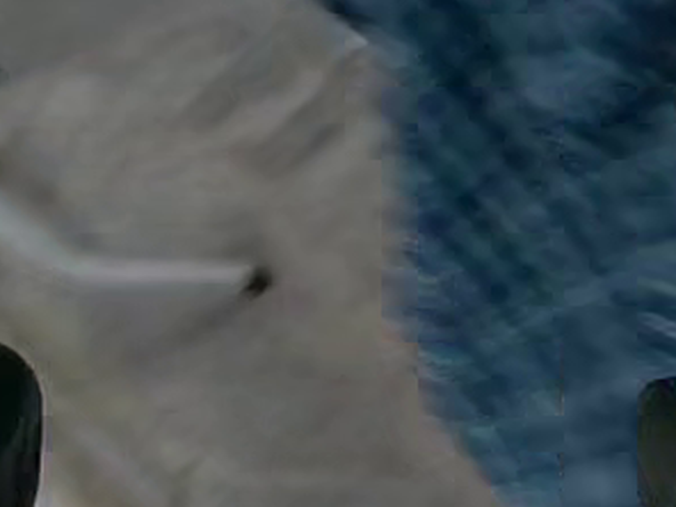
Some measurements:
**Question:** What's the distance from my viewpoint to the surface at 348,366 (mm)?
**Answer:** around 922 mm

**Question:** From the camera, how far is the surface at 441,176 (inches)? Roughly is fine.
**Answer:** around 10 in

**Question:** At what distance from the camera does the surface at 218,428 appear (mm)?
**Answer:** around 874 mm

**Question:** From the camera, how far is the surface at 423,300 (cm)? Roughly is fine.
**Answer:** around 26 cm

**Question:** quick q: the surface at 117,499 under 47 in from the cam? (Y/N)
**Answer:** Y

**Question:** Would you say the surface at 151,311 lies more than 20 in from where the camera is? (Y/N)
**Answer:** Y

